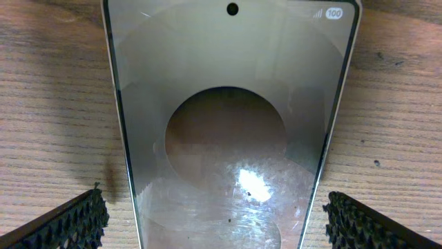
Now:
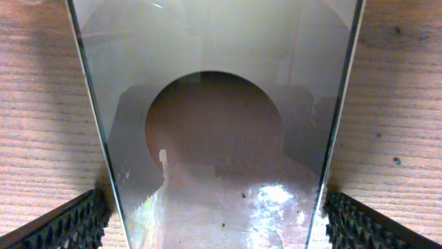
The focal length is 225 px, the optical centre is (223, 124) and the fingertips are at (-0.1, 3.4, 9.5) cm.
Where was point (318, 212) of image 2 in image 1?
[312, 207]
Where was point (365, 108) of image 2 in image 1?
[352, 119]
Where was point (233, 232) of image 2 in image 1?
[238, 226]
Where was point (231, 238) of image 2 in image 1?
[235, 232]
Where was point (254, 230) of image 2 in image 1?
[256, 224]
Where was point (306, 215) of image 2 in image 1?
[302, 210]
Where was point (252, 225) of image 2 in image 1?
[255, 219]
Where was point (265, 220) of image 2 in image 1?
[266, 215]
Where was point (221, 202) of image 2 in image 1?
[228, 200]
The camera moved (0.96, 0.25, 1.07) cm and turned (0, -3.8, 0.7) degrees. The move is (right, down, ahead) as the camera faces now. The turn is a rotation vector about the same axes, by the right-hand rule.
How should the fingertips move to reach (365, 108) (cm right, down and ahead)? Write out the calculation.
In image 1: (352, 119)
Lens distortion: small
Corrected for the turn = (352, 119) rotated by (0, 3.8, -0.7) degrees = (373, 117)
Shift in y = 117 − 108 = 9 px, too small to triangulate
Estimated depth ≈ 7.8 cm
Right of the camera = (x − centre x) × depth ÷ focal length = (365 − 223) × 7.8 ÷ 225 = 4.9 cm
Down from the camera = (y − centre y) × depth ÷ focal length = (108 − 124) × 7.8 ÷ 225 = -0.6 cm
From the fingertips = (right, down, depth) − fingertips = (4.9, -0.6, 7.8) − (-0.1, 3.4, 9.5) = (5.0, -4.0, -1.7) cm
Is that point where the fingertips would close? no
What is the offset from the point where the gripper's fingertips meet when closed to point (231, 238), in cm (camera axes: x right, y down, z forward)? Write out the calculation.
In image 1: (235, 232)
Lens distortion: small
Corrected for the turn = (235, 232) rotated by (0, 3.8, -0.7) degrees = (251, 232)
Shift in x = 251 − 231 = 20 px
Pixels from centre = 251 − 223 = 28 px
Depth = (focal length × move right − pixels from centre × move ahead) ÷ shift = (225 × 0.96 − 28 × 1.07) ÷ 20 = (216 − 29.96) ÷ 20 = 186.04 ÷ 20 = 9.3 cm
Right of the camera = (x − centre x) × depth ÷ focal length = (231 − 223) × 9.3 ÷ 225 = 0.3 cm
Down from the camera = (y − centre y) × depth ÷ focal length = (238 − 124) × 9.3 ÷ 225 = 4.7 cm
From the fingertips = (right, down, depth) − fingertips = (0.3, 4.7, 9.3) − (-0.1, 3.4, 9.5) = (0.4, 1.3, -0.2) cm
Is that point where the fingertips would close? maybe
